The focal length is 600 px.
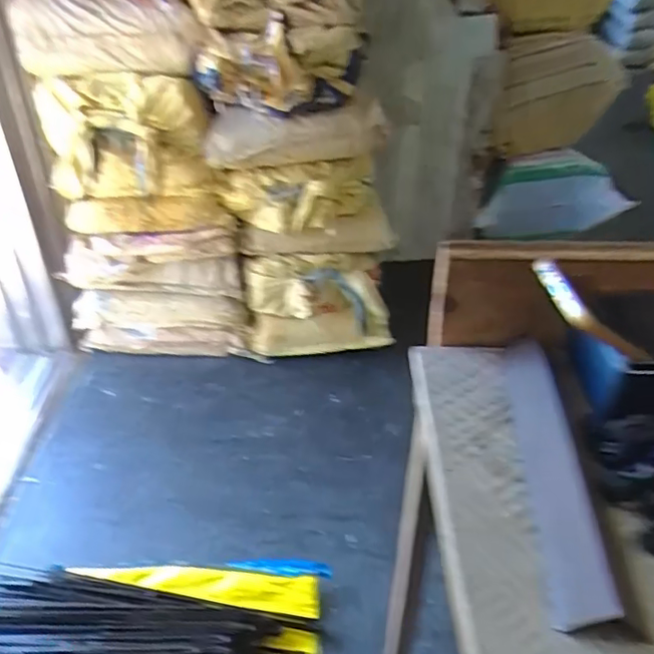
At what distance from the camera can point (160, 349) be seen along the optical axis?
1.827 meters

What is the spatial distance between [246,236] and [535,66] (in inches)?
44.23

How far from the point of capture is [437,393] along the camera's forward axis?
47.6 centimetres

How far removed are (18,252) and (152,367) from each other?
494mm

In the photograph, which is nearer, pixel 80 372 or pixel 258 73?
pixel 258 73

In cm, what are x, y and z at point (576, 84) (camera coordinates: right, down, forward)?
(85.5, -83.1, 206.4)

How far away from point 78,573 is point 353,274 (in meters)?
1.016

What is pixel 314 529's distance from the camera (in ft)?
4.272

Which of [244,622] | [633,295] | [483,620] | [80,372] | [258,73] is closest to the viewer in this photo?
[483,620]

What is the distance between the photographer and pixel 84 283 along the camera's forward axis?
1661mm

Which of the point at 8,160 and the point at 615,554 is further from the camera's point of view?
the point at 8,160

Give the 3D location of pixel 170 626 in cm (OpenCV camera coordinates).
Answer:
(-28.0, 53.5, 107.4)

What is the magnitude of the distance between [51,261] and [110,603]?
37.54 inches

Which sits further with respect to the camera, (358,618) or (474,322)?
(358,618)

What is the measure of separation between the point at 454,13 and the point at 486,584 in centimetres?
193.7

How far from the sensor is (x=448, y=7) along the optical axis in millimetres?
1871

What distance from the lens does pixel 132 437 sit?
1.566 metres

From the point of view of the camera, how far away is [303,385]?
1721 millimetres

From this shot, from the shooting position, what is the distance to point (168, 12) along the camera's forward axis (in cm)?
131.0

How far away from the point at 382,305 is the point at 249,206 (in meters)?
0.461

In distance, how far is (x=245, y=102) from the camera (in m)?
1.423

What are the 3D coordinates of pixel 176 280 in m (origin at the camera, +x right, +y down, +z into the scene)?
(-0.414, -0.128, 1.647)

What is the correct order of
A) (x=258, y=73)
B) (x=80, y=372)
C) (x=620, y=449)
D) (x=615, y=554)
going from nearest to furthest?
(x=615, y=554) < (x=620, y=449) < (x=258, y=73) < (x=80, y=372)
